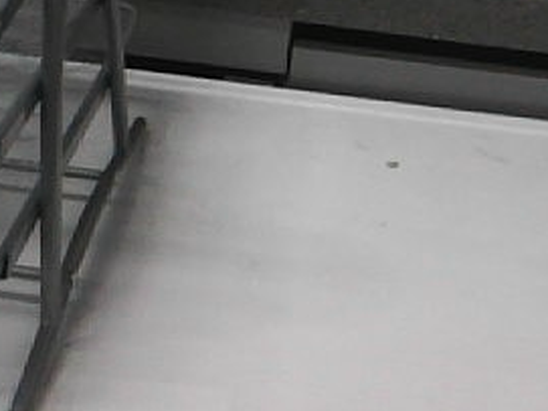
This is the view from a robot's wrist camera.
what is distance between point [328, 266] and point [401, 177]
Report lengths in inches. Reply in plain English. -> The distance separating point [328, 266] and point [401, 177] is roughly 4.5 inches.
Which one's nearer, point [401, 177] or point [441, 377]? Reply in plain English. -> Looking at point [401, 177] and point [441, 377], what sits nearer the lens is point [441, 377].
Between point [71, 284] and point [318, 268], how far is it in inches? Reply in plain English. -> Taking depth into account, point [318, 268] and point [71, 284] are 5.7 inches apart.
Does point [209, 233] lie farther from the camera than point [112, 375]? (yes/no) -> yes
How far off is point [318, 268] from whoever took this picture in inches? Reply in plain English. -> Point [318, 268] appears at a camera distance of 22.9 inches.
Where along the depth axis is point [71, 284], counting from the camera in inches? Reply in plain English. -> Along the camera's viewing axis, point [71, 284] is 20.8 inches out.
